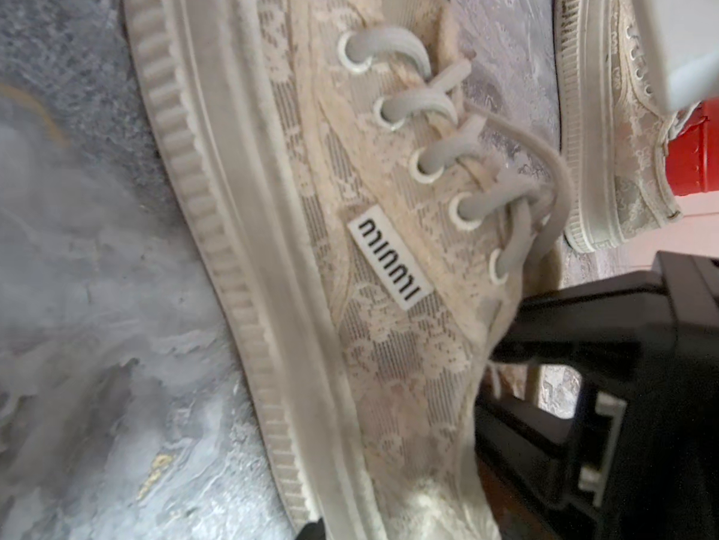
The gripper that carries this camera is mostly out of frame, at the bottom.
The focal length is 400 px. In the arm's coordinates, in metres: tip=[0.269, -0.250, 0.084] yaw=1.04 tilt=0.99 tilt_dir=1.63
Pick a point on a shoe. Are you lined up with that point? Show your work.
Shoe: at (367, 239)
Going straight down, the gripper lands at: (324, 495)
Offset right in the image ≈ -0.004 m
Offset up in the image ≈ 0.066 m
Image right, in the arm's axes = (cos(yaw), sin(yaw)) = (cos(1.04), sin(1.04)) = (0.506, 0.862)
Image up, in the arm's axes = (-sin(yaw), cos(yaw)) = (-0.862, 0.506)
Move = offset right · image right + offset up · image up = -0.004 · (0.506, 0.862) + 0.066 · (-0.862, 0.506) = (-0.059, 0.030) m
New position = tip + move = (0.269, -0.250) + (-0.059, 0.030) = (0.210, -0.220) m
Distance to move = √((-0.059)² + 0.030²) = 0.066 m
Lined up (within 0.02 m)? 0.066 ≥ 0.02, so no
